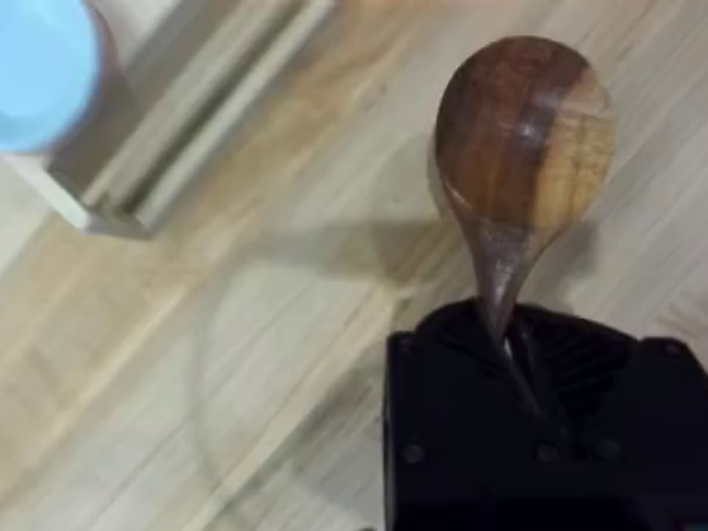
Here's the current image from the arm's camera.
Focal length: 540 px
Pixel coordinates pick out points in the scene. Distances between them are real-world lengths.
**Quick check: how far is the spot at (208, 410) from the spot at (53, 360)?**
94 millimeters

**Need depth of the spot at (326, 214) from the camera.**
283 millimeters

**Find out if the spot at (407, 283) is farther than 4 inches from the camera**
yes

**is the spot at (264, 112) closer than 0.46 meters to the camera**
yes

